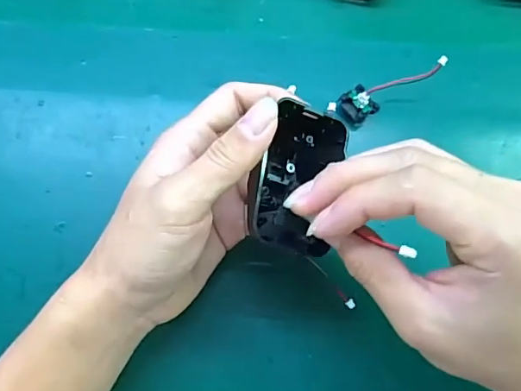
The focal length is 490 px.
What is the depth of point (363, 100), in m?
0.30
